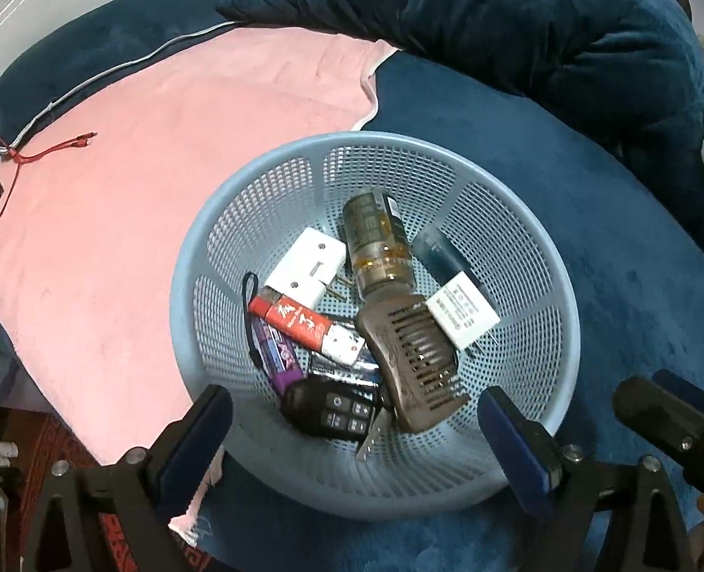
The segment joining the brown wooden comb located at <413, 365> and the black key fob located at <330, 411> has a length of 60 mm.
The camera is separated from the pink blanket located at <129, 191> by 251 mm.
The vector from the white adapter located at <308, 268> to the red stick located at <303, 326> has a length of 49 mm.
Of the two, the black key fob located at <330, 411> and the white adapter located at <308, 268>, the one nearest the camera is the black key fob.
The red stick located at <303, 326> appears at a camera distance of 200 mm.
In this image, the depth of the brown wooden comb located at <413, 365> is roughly 197 mm.
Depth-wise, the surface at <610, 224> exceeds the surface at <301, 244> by 110 mm.
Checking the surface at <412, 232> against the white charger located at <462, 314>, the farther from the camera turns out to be the surface at <412, 232>.
